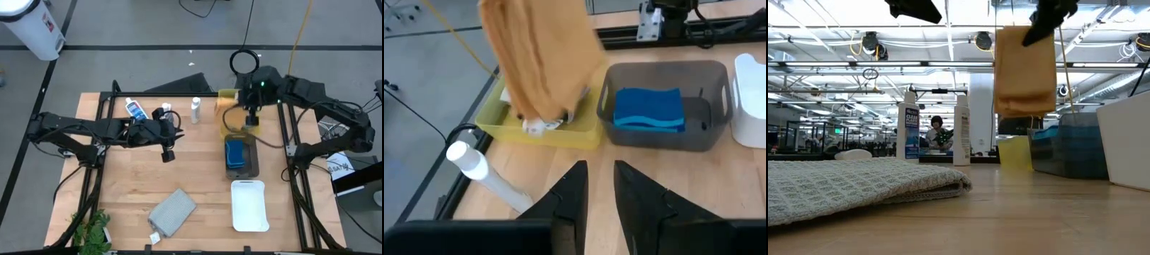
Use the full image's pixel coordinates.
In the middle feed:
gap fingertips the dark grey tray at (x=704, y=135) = 29.5cm
